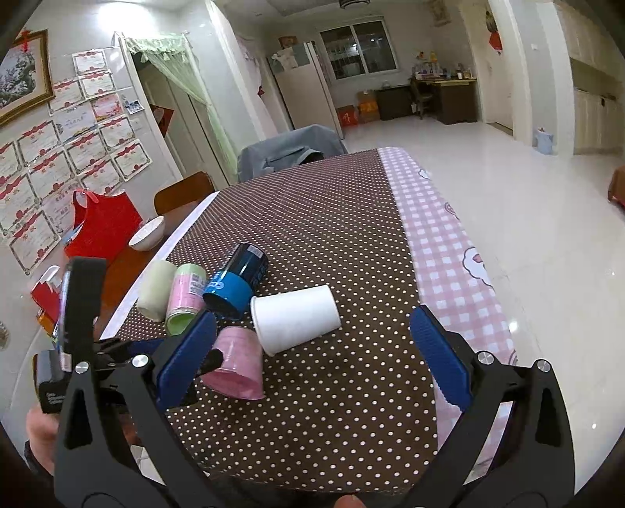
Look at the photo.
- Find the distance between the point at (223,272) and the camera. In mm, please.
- Approx. 329 millimetres
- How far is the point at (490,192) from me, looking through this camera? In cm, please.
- Approx. 150.8 centimetres
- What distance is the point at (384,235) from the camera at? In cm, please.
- Approx. 38.5 centimetres
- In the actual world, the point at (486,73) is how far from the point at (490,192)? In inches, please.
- Approx. 103.5 inches
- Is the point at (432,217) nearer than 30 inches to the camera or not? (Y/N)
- Y
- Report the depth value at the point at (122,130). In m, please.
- Approx. 1.041 metres
